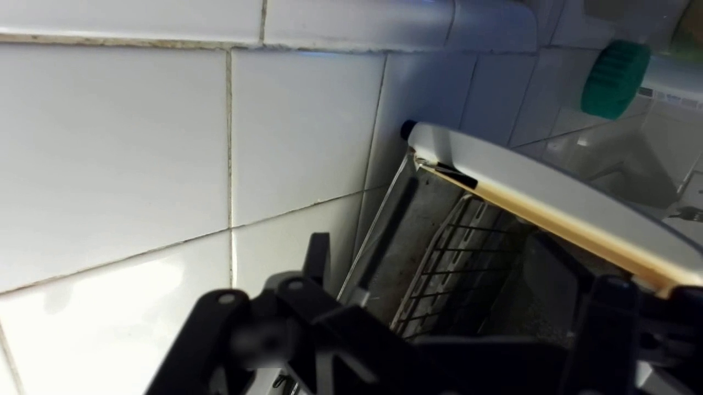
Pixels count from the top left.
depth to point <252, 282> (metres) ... 0.27
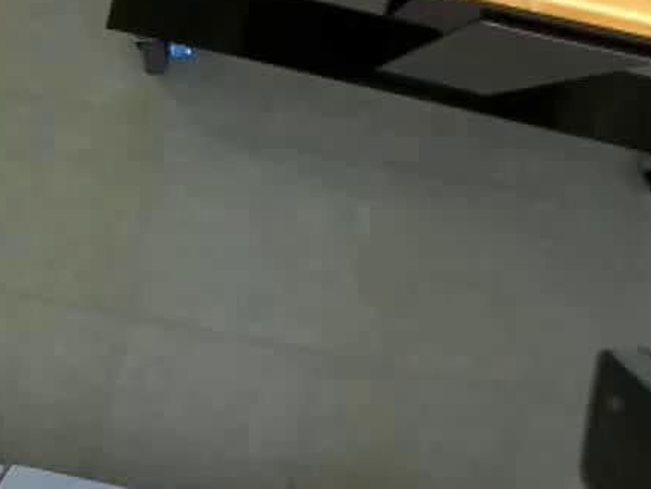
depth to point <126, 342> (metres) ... 1.27
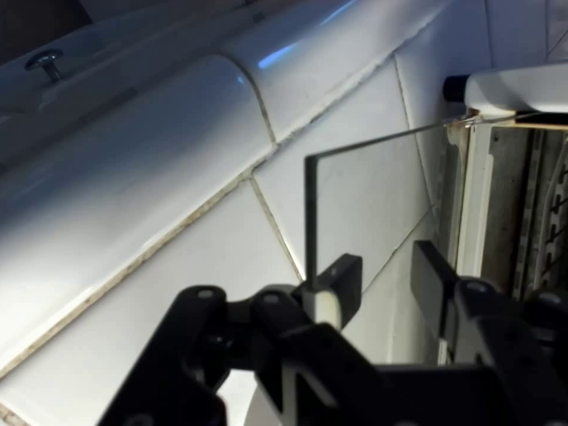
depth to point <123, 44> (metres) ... 0.37
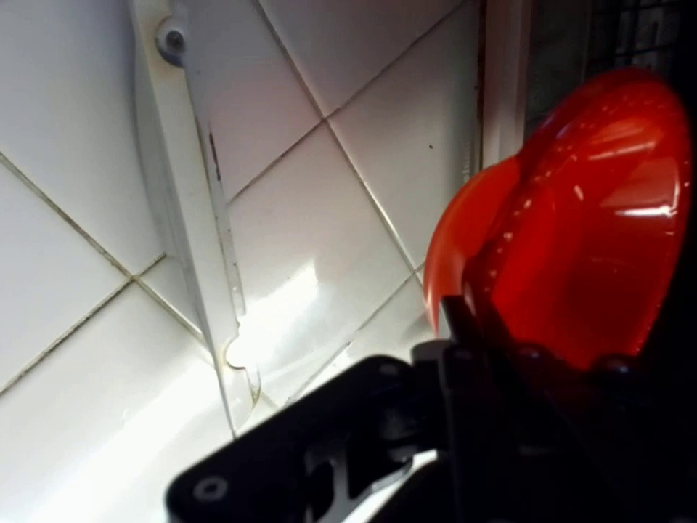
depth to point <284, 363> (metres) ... 0.29
